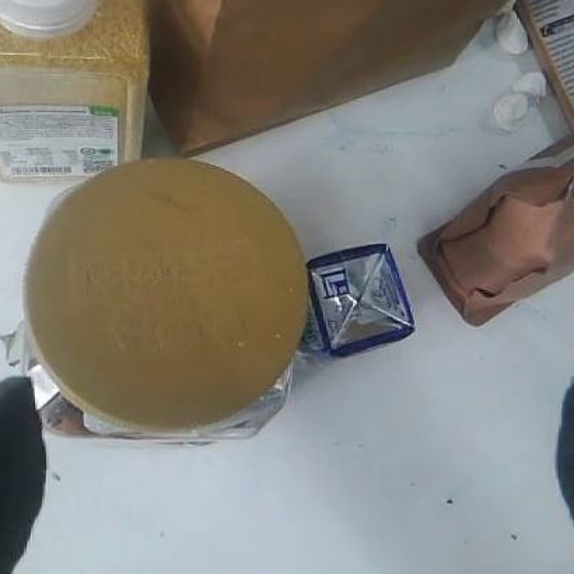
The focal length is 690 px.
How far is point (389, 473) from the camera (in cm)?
38.6
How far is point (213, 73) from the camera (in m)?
0.315
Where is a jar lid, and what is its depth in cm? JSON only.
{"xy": [167, 290], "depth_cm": 22.3}
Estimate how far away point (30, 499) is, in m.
0.112
